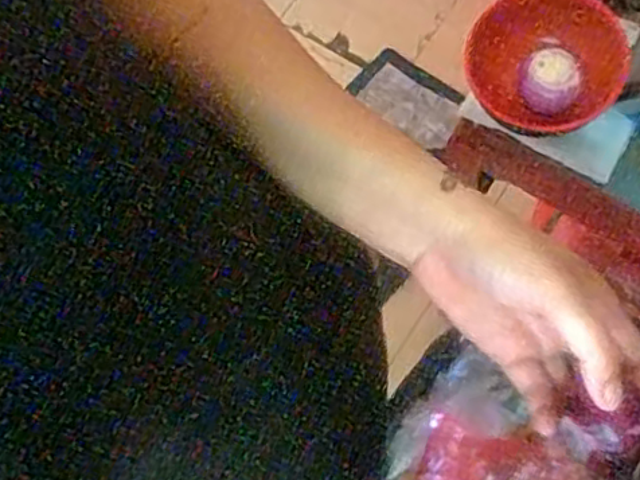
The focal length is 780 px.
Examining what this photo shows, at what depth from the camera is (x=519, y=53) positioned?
2.013ft

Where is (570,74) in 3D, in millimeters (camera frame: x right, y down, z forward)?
(191, -126, 588)

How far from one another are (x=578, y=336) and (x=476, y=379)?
0.63 metres

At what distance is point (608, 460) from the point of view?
14.00 inches

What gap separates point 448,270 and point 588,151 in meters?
0.29

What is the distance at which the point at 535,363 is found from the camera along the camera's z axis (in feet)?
1.33

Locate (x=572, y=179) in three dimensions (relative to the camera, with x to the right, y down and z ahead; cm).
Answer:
(20.6, -4.9, 62.8)

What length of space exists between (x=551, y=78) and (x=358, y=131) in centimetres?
26.5

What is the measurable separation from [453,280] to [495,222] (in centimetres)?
3.8

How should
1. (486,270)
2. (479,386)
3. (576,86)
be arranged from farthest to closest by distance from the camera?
(479,386) > (576,86) > (486,270)

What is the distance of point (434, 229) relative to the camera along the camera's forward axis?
37.8cm

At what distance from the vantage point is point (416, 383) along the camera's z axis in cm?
98.8

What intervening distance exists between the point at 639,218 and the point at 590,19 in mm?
160

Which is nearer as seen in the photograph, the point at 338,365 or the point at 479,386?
the point at 338,365

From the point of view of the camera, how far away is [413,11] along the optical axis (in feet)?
5.90

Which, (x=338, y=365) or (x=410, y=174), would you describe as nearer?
(x=410, y=174)

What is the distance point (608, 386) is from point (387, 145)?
0.15 meters

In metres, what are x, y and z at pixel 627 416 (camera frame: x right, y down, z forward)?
(0.140, 0.080, 0.350)

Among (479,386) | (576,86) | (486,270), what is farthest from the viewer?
(479,386)

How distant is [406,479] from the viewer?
3.287 ft

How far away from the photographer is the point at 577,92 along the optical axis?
0.58m

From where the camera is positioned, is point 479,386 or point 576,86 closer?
point 576,86

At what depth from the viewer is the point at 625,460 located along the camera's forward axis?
35.1cm
